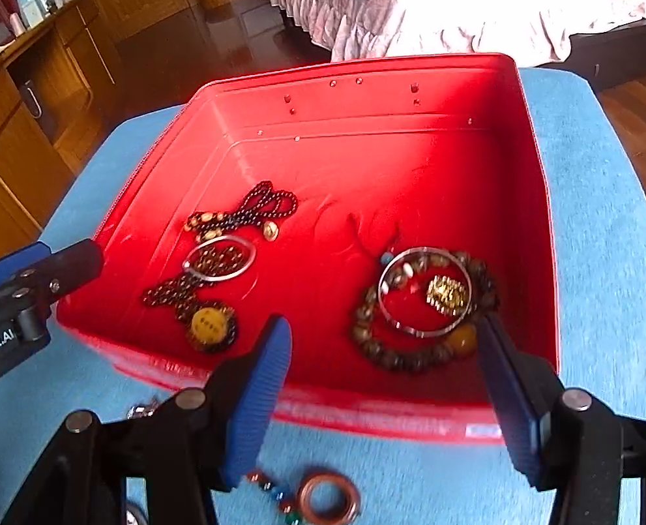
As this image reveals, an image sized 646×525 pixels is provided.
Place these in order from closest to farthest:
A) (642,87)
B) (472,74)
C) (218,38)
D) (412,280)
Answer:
(412,280) → (472,74) → (642,87) → (218,38)

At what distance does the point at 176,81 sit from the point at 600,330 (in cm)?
230.4

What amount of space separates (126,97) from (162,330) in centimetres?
233.4

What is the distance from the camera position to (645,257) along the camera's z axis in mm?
181

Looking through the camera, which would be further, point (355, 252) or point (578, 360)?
point (355, 252)

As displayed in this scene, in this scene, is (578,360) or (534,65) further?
(534,65)

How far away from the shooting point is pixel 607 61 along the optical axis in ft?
2.886

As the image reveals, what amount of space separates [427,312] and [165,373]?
0.136 meters

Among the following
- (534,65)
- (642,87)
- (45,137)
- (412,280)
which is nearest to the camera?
(412,280)

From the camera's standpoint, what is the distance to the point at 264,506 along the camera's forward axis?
17.1 centimetres

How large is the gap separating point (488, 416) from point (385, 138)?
23.6 cm

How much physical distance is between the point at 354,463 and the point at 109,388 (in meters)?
0.173

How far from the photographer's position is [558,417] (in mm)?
66

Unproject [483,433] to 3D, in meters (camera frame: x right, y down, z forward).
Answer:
(0.062, 0.071, 0.142)

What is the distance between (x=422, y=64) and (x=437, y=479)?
0.830 ft

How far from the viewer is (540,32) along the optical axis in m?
0.754

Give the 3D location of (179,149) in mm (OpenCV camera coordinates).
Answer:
(-113, -83, 286)

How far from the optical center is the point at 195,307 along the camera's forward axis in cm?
24.5

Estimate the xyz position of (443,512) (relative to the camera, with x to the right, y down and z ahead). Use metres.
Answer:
(0.048, 0.113, 0.147)

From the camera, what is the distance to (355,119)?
0.301m

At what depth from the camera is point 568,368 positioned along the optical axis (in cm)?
16.6

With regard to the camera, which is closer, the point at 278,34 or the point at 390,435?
the point at 390,435

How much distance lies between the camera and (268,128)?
0.330 m
